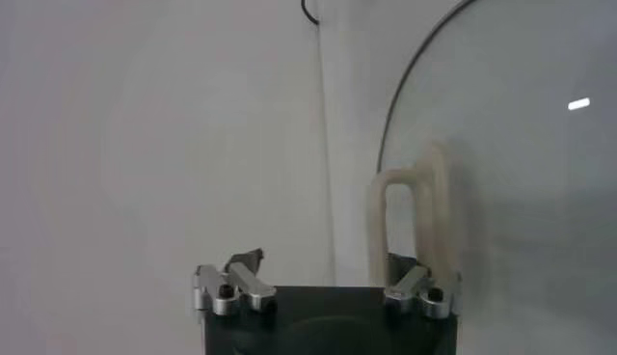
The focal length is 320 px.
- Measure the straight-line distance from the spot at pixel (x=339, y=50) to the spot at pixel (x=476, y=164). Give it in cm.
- Around 31.2 cm
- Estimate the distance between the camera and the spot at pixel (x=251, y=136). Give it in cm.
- Around 54.4 cm
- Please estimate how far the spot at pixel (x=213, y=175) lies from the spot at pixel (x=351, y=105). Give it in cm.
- Around 26.0 cm
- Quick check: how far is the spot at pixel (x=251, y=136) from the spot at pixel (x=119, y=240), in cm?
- Around 27.0 cm
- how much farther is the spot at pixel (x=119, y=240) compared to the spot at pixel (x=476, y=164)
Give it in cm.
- Around 30.3 cm
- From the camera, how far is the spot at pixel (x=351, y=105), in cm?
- Around 41.6 cm
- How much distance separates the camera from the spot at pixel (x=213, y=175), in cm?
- Around 53.1 cm
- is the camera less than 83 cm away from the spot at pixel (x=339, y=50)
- Yep
